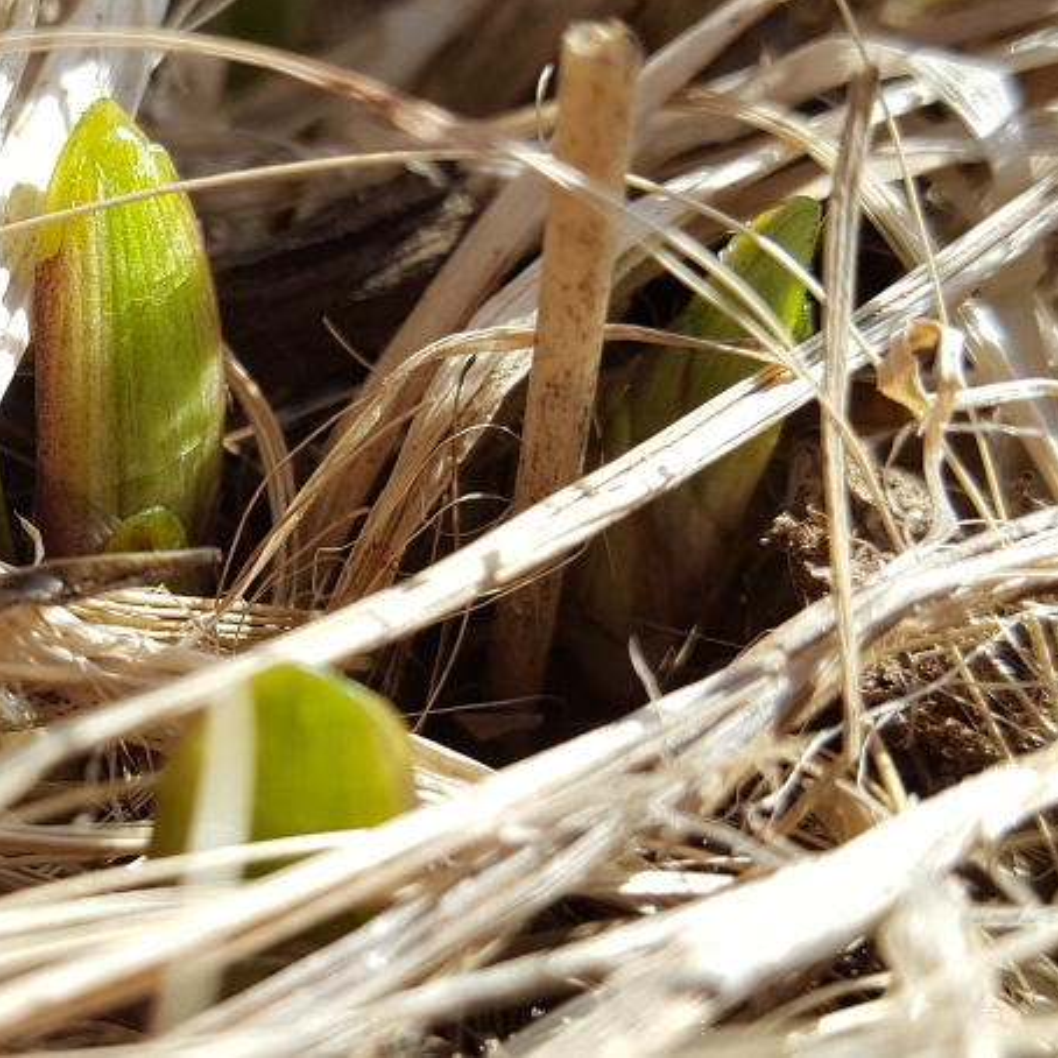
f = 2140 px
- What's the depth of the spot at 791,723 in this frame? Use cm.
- Roughly 11.4 centimeters.
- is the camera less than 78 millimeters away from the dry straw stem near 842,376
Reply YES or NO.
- NO
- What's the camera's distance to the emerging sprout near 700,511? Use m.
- Roughly 0.137 meters from the viewpoint.
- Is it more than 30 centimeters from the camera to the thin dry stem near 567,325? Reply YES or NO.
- NO
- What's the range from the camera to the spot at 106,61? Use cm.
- Maybe 14.2 centimeters.
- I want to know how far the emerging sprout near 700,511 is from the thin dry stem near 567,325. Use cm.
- Roughly 2.2 centimeters in a straight line.
